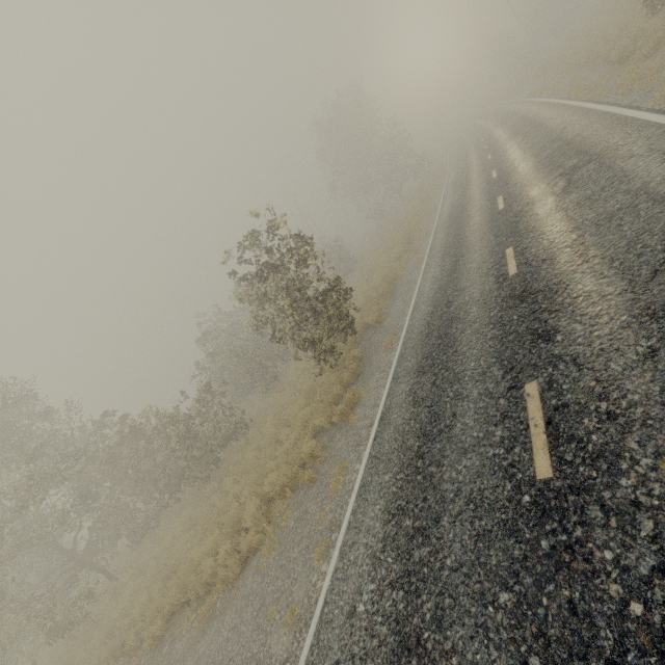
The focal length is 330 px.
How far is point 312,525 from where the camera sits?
7.03 m

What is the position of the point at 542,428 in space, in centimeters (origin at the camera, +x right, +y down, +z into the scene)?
(256, 117, 405)

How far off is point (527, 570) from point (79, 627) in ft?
68.1

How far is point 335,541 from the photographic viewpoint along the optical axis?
5.99 meters

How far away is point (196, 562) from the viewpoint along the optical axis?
1026cm

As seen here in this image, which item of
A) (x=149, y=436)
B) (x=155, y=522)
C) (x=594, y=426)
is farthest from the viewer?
(x=155, y=522)

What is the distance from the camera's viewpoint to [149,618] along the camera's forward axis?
1020 cm

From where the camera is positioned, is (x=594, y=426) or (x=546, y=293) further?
(x=546, y=293)

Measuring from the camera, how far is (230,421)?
673 inches

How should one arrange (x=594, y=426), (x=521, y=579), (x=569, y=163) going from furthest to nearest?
(x=569, y=163) > (x=594, y=426) > (x=521, y=579)

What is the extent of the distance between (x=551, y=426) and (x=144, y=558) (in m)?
18.6

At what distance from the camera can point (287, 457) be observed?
33.7 feet

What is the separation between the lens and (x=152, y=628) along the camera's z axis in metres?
9.41

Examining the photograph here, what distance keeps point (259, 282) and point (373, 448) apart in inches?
242

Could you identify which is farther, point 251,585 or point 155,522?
point 155,522

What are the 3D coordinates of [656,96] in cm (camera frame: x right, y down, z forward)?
(849, -620, 873)

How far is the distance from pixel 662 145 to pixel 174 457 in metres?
19.0

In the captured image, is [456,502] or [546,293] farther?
[546,293]

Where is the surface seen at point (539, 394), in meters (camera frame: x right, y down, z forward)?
(2.78, 0.83, 4.45)

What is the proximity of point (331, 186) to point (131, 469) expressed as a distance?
33745 millimetres

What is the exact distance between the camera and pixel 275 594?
6.32m

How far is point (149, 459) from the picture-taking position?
16.8m
